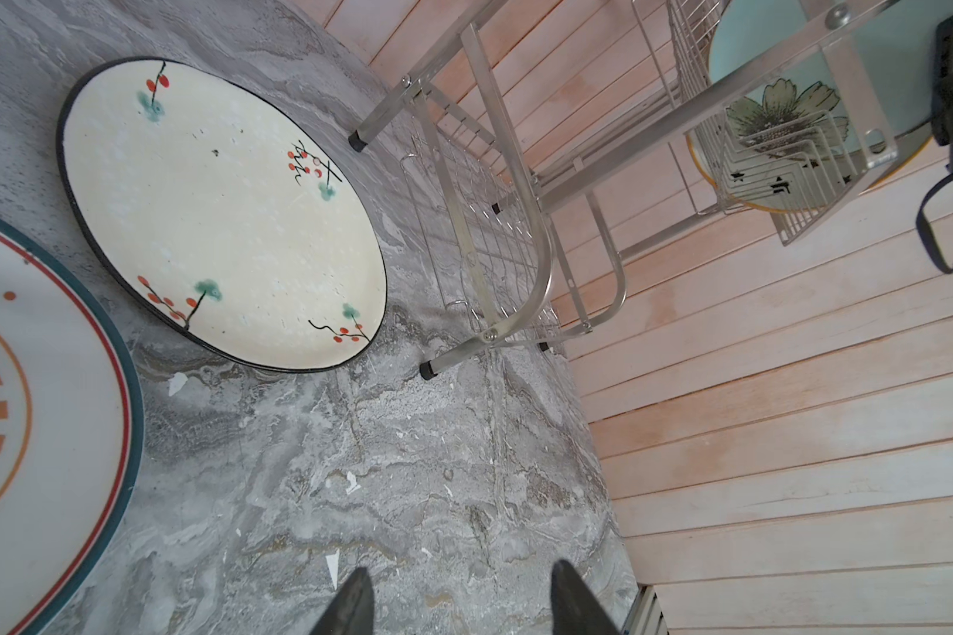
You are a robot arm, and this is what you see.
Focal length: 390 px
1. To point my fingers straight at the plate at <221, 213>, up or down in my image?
Up
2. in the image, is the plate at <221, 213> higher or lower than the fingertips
Higher
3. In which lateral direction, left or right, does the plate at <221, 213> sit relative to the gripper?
Left
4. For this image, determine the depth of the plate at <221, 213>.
About 9.7 inches
